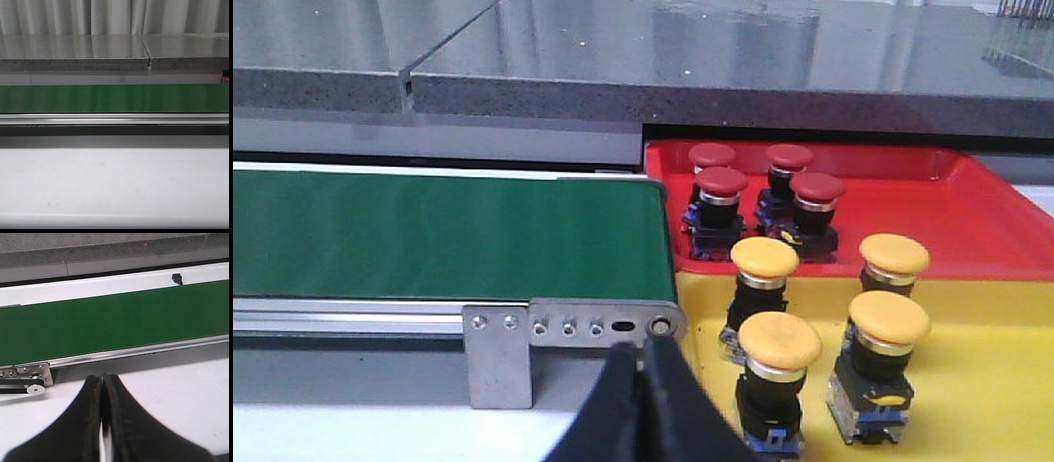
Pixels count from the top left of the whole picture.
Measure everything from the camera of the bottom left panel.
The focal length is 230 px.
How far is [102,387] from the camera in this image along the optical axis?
0.114 m

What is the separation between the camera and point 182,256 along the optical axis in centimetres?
65.0

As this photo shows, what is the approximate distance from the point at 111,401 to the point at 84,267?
585mm

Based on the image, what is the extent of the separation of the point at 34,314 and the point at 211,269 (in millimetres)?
507

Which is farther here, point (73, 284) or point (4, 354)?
point (73, 284)

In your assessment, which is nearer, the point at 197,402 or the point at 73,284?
the point at 197,402

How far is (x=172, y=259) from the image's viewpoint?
65.3 cm

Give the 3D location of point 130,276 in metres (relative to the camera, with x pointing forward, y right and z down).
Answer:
(0.648, 0.043, -0.197)

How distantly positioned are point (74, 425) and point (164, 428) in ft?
0.091

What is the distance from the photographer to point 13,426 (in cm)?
36.9

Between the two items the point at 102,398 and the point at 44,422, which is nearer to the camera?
the point at 102,398

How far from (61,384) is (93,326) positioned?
0.389ft

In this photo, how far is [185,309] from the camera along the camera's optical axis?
448 millimetres

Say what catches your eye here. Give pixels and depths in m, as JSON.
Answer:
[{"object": "roller plate", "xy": [21, 371], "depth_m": 0.369}]

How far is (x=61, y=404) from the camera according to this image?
1.300ft

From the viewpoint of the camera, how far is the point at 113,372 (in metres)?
0.440

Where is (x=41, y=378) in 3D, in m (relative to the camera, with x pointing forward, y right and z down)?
(0.386, -0.121, 0.051)

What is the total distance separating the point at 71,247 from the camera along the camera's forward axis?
22.34 inches
